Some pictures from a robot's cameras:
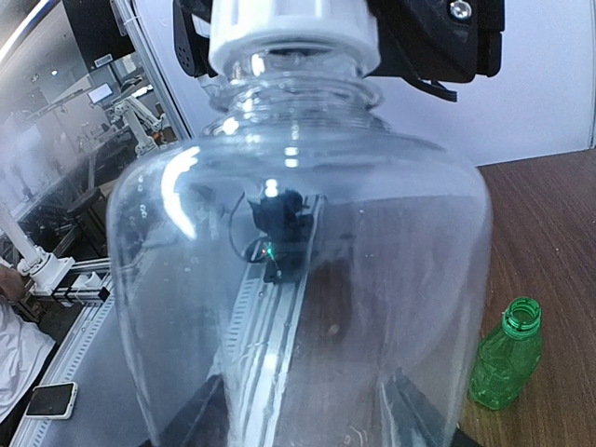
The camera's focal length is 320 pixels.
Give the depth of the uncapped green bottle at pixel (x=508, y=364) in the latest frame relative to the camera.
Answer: 20.1 cm
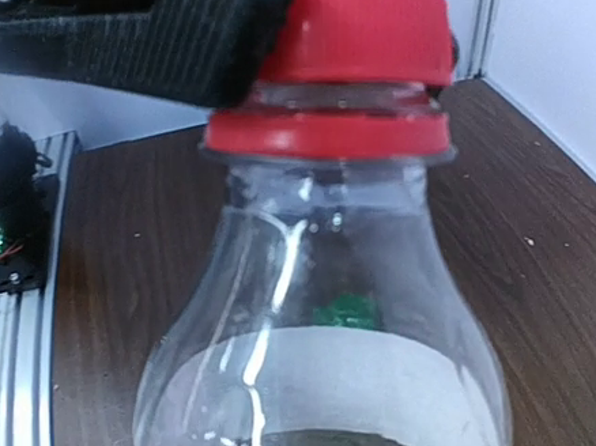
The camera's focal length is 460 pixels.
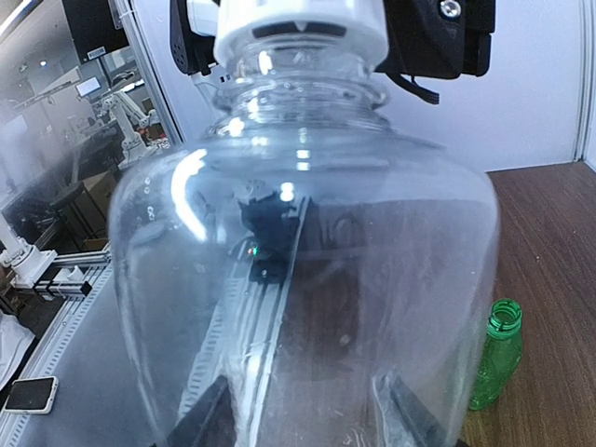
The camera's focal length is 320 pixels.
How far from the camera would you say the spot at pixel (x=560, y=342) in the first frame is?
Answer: 27.4 cm
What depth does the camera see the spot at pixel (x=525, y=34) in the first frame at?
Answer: 45.4 cm
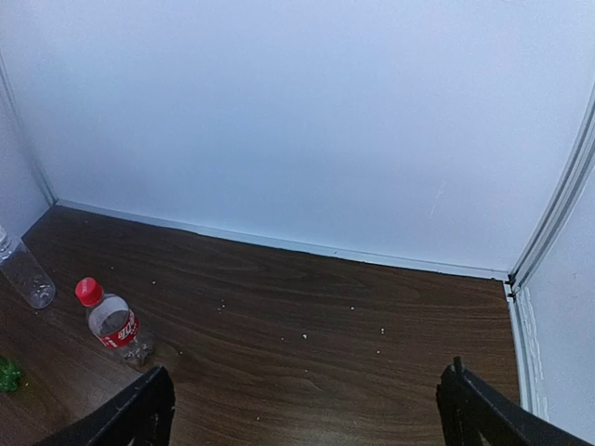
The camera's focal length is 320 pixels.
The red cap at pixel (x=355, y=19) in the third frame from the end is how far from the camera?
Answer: 4.5 cm
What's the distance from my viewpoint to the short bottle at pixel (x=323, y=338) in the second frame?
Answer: 5.5 cm
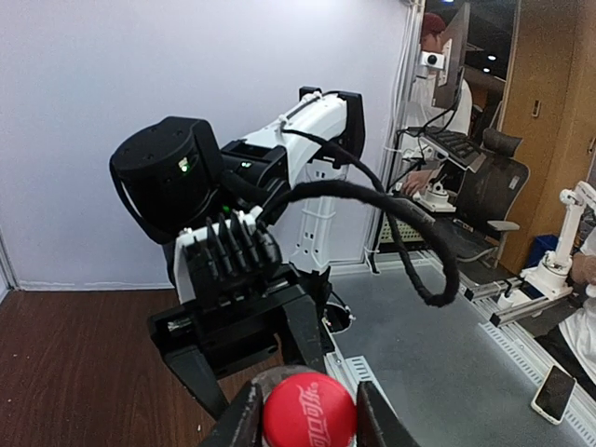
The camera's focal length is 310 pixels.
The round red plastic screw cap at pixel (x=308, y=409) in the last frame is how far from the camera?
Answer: 8.1 cm
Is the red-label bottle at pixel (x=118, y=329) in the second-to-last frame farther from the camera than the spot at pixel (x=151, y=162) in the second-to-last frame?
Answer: nope
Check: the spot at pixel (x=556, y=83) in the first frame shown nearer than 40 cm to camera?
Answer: nope
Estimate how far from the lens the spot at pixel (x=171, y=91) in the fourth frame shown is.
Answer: 44.6 cm
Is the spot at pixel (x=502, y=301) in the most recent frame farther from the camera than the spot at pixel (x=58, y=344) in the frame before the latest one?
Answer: yep
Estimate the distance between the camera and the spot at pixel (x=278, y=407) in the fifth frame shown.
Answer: 8.3 cm
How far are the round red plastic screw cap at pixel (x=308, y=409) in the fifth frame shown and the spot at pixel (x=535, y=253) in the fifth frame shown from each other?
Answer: 275.7 cm
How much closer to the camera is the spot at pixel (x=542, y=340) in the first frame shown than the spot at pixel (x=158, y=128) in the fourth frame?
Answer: 20.9 cm
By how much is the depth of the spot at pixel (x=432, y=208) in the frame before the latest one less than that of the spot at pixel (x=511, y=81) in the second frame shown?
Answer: 24.9 cm
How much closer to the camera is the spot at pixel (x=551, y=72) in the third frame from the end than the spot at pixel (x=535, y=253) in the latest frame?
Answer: 159.6 cm
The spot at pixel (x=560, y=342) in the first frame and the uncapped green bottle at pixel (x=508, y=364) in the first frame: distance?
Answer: 16.6 cm
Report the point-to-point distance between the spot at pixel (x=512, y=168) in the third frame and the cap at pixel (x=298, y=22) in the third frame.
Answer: 80.2 cm
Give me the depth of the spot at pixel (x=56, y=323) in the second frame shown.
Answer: 42.7 cm
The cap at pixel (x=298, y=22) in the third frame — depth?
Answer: 4.3 cm
